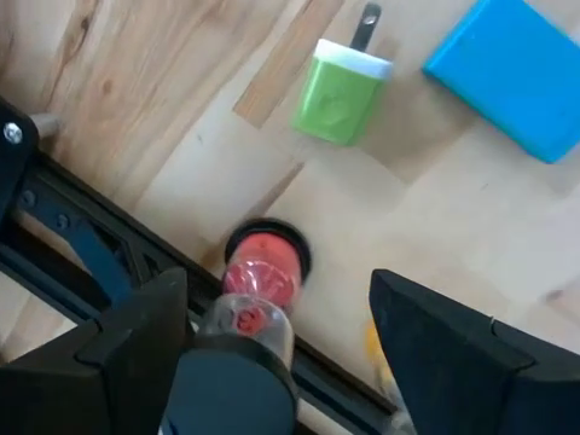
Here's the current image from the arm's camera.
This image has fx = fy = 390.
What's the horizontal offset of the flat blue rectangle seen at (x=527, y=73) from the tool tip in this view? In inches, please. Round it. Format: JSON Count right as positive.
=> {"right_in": 4}
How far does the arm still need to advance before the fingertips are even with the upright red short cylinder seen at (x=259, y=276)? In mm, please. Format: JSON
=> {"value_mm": 54}
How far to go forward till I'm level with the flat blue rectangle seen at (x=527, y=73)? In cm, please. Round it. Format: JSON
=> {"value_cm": 5}
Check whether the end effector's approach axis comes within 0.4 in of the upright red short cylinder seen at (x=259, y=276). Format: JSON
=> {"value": false}
